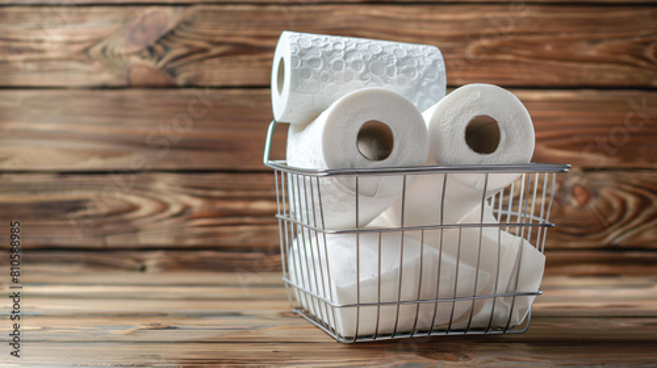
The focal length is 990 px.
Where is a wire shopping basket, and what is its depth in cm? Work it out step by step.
Position in the image: (414, 247)
Edge pixels: (283, 250), (543, 247)
Size in pixels = √((543 - 283)² + (250 - 247)²) = 260 px
Actual size ≈ 26.6 cm
Depth = focal length × actual size / size in pixels = 990 × 26.6 / 260 = 101.3 cm
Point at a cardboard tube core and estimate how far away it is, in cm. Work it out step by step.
Position in the image: (482, 134)
Edge pixels: (481, 116), (484, 154)
Size in pixels = √((484 - 481)² + (154 - 116)²) = 38 px
Actual size ≈ 3.9 cm
Depth = focal length × actual size / size in pixels = 990 × 3.9 / 38 = 101.6 cm
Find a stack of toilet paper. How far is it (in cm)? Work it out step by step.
Position in the image: (388, 134)
Edge pixels: (333, 37), (459, 329)
Size in pixels = √((459 - 333)² + (329 - 37)²) = 318 px
Actual size ≈ 32.2 cm
Depth = focal length × actual size / size in pixels = 990 × 32.2 / 318 = 100.2 cm
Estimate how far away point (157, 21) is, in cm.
139.9
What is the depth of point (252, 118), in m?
1.411
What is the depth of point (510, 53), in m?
1.414
